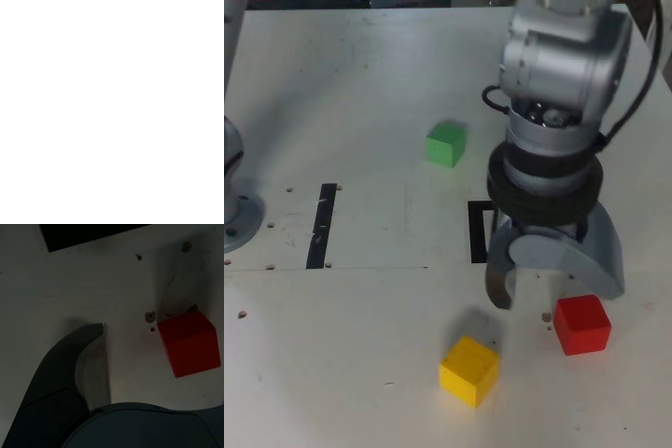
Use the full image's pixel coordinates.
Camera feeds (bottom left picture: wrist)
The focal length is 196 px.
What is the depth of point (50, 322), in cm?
19.7
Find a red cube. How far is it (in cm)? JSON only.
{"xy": [190, 344], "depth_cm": 15.2}
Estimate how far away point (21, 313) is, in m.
0.193
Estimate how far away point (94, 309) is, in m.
0.187
